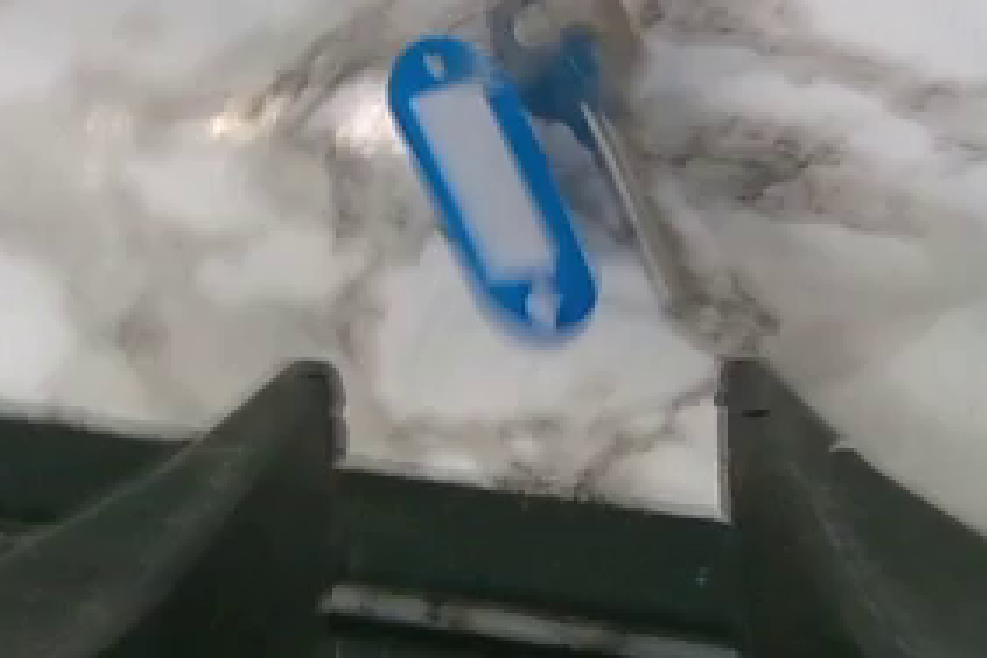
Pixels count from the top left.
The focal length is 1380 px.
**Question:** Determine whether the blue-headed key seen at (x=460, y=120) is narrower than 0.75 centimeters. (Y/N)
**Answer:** N.

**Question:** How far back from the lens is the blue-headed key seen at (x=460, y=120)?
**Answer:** 21.0 centimeters.

